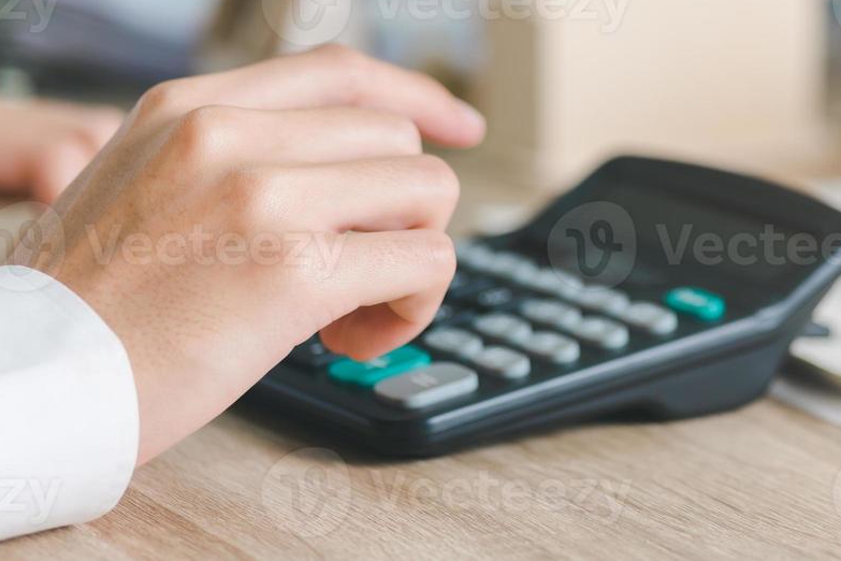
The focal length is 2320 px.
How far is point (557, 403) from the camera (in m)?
0.534
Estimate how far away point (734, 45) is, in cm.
84.9
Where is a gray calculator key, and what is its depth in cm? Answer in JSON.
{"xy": [428, 386], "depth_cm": 52.7}
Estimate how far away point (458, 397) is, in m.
0.526
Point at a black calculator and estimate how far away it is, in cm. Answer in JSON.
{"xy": [593, 314], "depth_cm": 56.1}
